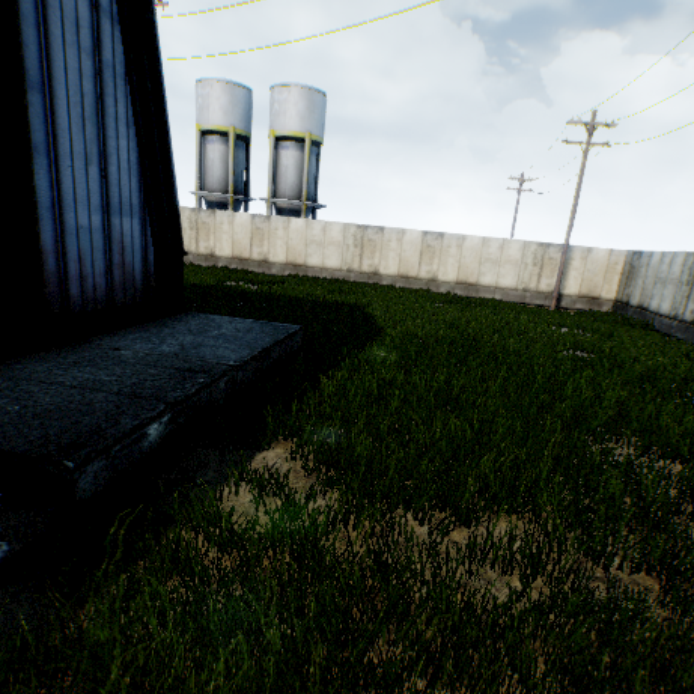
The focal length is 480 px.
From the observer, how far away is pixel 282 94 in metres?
35.7

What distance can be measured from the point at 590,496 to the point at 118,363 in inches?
281

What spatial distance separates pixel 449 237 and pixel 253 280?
40.3 ft

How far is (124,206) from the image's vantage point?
1048 cm

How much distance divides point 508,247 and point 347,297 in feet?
40.2

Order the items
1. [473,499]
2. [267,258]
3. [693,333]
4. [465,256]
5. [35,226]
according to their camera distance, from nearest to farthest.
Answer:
[473,499]
[35,226]
[693,333]
[465,256]
[267,258]

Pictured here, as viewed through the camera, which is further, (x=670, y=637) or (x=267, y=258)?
(x=267, y=258)

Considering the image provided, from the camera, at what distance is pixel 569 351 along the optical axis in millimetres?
16233

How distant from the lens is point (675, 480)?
6711 mm

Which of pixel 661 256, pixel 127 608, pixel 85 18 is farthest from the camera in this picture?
pixel 661 256

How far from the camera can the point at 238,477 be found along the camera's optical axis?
17.5 ft

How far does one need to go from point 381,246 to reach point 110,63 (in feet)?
72.5

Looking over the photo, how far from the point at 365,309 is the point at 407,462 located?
41.4ft

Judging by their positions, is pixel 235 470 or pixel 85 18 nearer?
pixel 235 470

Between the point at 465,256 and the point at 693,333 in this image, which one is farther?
the point at 465,256

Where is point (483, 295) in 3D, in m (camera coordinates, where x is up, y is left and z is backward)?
(3.12, -8.55, -30.23)

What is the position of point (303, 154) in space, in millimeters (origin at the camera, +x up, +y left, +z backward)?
(14043, 3189, -36896)

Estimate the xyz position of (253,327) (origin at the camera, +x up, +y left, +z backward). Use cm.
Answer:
(44, 224, -1171)

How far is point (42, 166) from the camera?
27.3 feet

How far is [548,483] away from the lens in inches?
231

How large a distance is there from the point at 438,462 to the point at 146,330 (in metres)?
7.00

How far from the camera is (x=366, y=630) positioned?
11.3 ft

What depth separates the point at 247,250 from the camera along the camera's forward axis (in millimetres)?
32378
